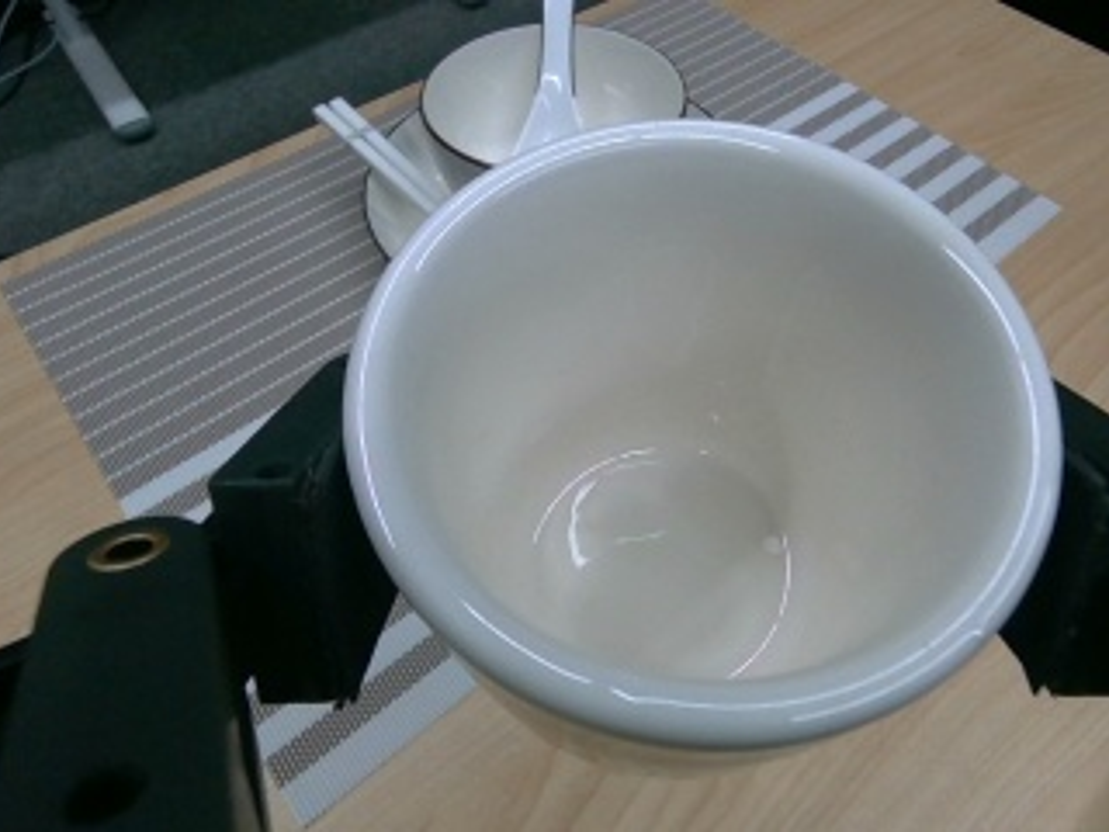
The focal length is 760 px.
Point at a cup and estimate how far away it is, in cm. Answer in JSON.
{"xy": [698, 431], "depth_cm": 12.9}
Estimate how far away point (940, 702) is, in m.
0.258
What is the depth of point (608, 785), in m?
0.241
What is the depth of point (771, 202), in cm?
9.8
